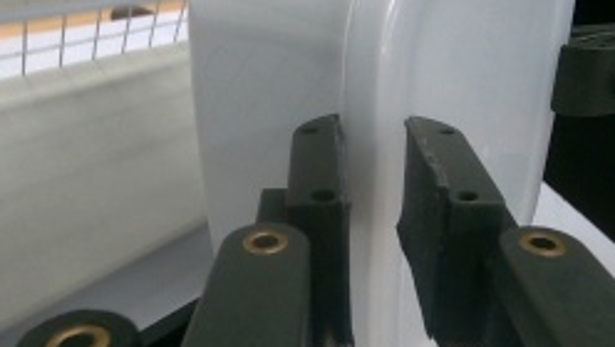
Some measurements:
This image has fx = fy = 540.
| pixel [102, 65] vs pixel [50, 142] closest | Pixel [50, 142] |
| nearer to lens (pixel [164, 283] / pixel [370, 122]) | Pixel [370, 122] |
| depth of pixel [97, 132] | 0.366 m |
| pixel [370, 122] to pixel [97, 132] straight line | 0.288 m |
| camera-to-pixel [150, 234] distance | 0.332 m |
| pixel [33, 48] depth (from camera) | 0.395 m |
